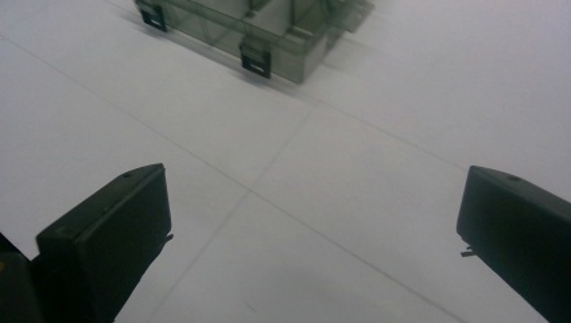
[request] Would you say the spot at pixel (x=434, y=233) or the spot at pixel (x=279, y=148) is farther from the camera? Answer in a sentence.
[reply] Between the spot at pixel (x=434, y=233) and the spot at pixel (x=279, y=148), the one lying at greater depth is the spot at pixel (x=279, y=148).
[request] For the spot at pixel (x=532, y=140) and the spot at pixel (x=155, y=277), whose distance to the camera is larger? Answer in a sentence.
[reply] Out of the spot at pixel (x=532, y=140) and the spot at pixel (x=155, y=277), the one further from the camera is the spot at pixel (x=532, y=140).
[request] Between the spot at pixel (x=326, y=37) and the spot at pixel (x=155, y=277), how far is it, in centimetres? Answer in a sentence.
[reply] Measured point to point, the spot at pixel (x=155, y=277) and the spot at pixel (x=326, y=37) are 20.5 centimeters apart.
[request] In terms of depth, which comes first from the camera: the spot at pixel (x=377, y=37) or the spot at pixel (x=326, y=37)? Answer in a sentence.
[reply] In the depth comparison of the spot at pixel (x=377, y=37) and the spot at pixel (x=326, y=37), the closer one is the spot at pixel (x=326, y=37).
